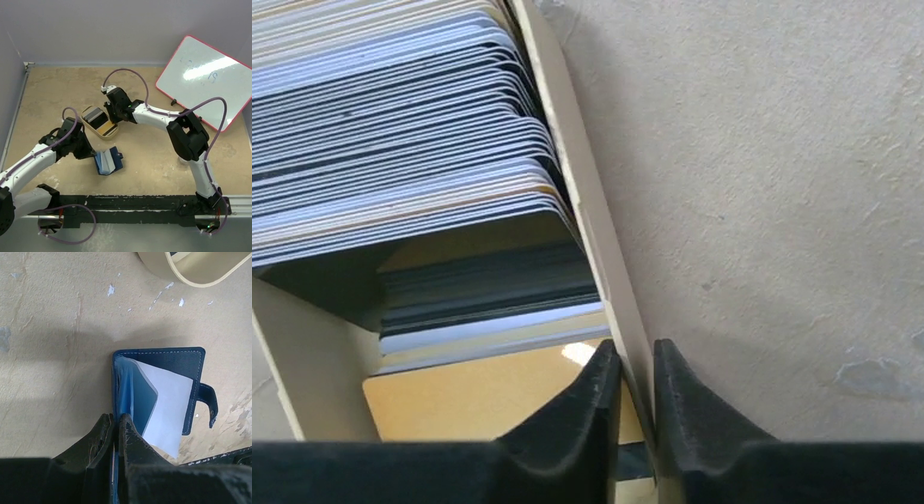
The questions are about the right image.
1. What distance is the tan tray at (579, 191) from the robot's fingertips?
4.8 centimeters
